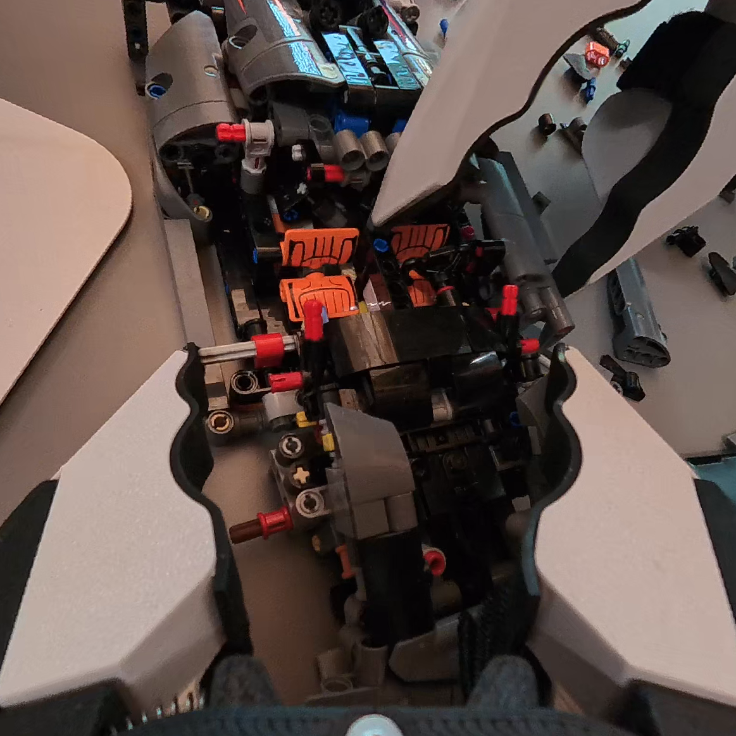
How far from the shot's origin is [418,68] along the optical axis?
160mm

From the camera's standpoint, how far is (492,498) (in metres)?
0.13

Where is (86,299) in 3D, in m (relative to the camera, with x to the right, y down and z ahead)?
(-0.088, -0.021, 0.165)

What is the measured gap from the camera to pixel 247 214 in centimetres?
16.2

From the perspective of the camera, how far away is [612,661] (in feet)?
0.19

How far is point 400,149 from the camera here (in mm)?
144

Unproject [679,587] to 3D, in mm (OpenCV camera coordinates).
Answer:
(42, 30, 66)

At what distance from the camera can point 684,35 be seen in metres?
0.15

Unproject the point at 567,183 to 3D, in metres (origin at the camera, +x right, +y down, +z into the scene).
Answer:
(0.104, -0.093, 0.265)

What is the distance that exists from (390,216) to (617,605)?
0.12 meters

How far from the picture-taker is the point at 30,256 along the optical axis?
16.3cm

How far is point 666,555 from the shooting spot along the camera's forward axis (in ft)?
0.23

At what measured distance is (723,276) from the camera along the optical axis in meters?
0.26
